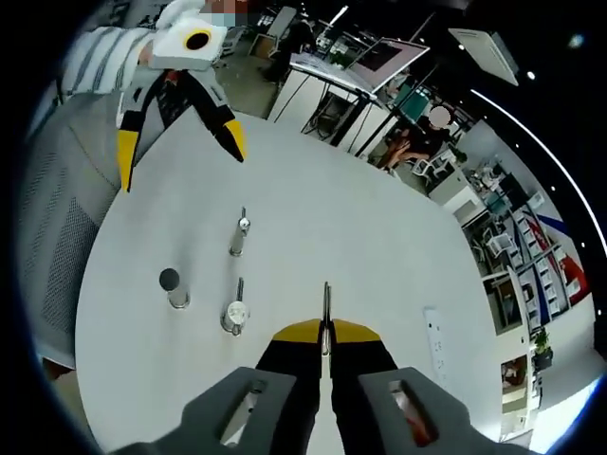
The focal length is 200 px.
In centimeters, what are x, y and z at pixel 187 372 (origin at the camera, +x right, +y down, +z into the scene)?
(-13.0, 14.0, 13.3)

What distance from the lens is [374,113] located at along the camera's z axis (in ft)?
5.396

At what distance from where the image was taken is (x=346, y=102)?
2015 millimetres

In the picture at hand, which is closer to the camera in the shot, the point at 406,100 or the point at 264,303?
the point at 264,303

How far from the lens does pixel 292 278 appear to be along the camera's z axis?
258 millimetres

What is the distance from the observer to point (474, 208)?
276.4cm

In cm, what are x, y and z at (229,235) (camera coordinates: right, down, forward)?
(-11.3, 0.4, 24.5)

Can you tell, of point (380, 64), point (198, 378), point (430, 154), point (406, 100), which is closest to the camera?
point (198, 378)

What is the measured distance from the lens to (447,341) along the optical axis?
0.339 metres

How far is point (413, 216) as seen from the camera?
1.803ft

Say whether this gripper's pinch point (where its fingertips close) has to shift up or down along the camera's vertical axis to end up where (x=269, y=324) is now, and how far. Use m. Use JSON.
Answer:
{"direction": "down", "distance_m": 0.044}

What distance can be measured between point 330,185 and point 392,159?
6.029 feet

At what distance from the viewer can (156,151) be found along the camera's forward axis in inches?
9.53

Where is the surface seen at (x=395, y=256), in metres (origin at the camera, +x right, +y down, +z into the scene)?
(0.163, 0.050, 0.395)

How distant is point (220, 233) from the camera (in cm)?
23.9

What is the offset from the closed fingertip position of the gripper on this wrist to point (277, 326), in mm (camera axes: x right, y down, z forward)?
(-50, 48, 87)

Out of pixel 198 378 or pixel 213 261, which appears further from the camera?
pixel 213 261

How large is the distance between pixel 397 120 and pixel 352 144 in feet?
2.040

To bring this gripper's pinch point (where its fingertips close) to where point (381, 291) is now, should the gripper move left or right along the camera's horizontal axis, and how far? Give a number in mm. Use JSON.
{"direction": "right", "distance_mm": 108}

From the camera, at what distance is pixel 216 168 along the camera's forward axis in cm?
29.0

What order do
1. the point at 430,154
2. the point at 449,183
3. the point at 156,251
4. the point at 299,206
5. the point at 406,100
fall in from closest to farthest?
the point at 156,251 < the point at 299,206 < the point at 406,100 < the point at 430,154 < the point at 449,183

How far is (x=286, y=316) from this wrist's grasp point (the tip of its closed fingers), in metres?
0.115

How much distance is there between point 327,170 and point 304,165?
2.37 inches

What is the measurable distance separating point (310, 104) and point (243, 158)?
1.758 meters

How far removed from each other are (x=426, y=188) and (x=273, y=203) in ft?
11.670

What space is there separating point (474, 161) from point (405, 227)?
5458 millimetres
